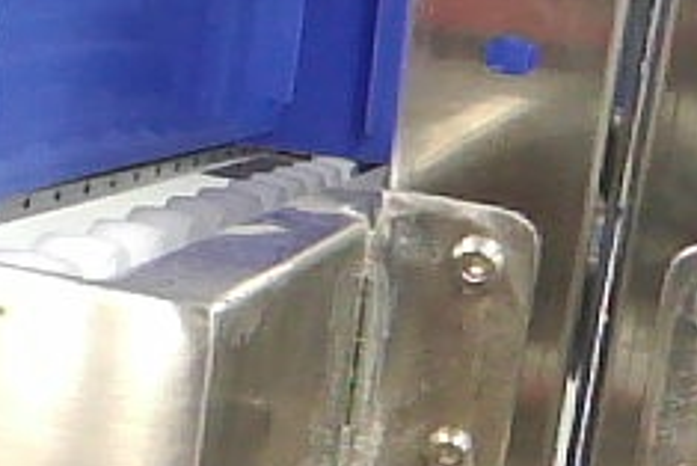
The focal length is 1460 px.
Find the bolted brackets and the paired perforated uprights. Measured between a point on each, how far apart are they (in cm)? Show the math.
Bolted brackets: at (446, 357), depth ≈ 35.1 cm
Paired perforated uprights: at (683, 87), depth ≈ 31.9 cm
Gap across the image ≈ 7.8 cm
Depth gap = 35.1 - 31.9 = 3.2 cm
Straight-line distance = sqrt(gap across the image^2 + depth gap^2) = sqrt(7.8^2 + 3.2^2) = 8.4 cm
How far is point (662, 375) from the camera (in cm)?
33.5
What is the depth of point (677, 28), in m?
0.316
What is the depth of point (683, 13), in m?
0.315
